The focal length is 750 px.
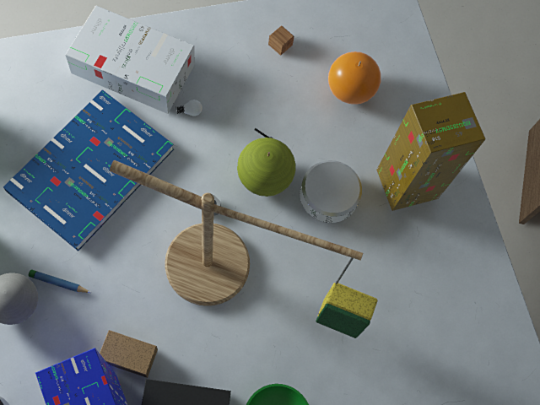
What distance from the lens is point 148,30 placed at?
3.606 feet

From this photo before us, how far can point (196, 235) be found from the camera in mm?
1034

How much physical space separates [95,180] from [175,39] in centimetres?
24.0

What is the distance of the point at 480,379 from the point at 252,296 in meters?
0.322

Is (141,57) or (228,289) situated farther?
(141,57)

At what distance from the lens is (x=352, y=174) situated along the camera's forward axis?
1.063 meters

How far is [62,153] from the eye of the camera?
1.057 metres

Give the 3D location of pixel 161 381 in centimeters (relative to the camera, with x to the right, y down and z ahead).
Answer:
(-13.6, 22.5, 94.2)

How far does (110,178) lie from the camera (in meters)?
1.050

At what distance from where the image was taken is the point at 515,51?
2214 mm

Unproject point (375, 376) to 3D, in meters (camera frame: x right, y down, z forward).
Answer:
(0.140, 0.231, 0.999)

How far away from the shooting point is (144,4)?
7.131 feet

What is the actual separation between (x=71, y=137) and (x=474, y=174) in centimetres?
59.0

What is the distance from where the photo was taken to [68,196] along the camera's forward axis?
1036 mm

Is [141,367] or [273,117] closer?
[141,367]

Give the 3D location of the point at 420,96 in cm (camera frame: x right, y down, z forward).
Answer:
(23.0, -16.2, 115.7)

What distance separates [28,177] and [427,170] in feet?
1.782

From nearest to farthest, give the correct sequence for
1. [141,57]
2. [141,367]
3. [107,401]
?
[107,401] < [141,367] < [141,57]

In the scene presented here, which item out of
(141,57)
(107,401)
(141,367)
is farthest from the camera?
(141,57)

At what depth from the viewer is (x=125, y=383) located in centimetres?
97.0

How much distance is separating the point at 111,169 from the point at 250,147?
0.269 m

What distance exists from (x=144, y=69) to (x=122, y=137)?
0.335ft
